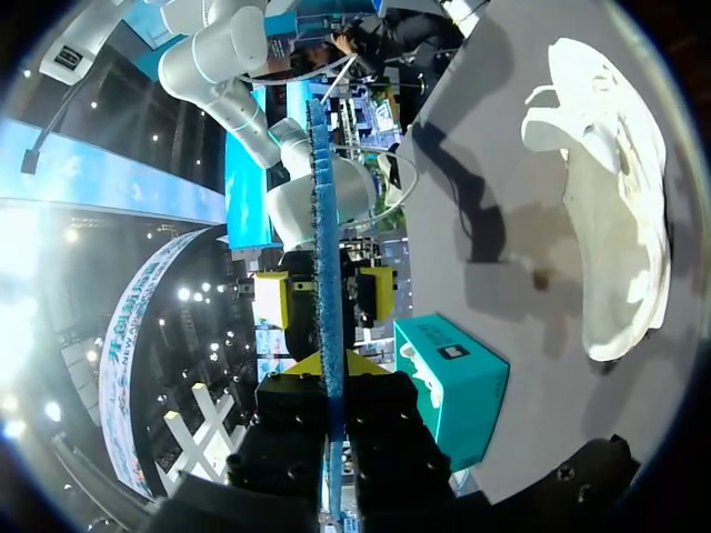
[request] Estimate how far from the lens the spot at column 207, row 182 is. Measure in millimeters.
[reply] 4484 millimeters
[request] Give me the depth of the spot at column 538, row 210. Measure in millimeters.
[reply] 240 millimeters
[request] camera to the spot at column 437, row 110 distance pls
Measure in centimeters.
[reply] 46.4 centimeters
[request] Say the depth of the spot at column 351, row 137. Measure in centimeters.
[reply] 230.8 centimeters
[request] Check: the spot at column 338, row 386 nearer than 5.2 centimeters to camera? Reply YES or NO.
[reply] NO
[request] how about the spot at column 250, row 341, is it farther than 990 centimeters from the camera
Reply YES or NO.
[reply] NO
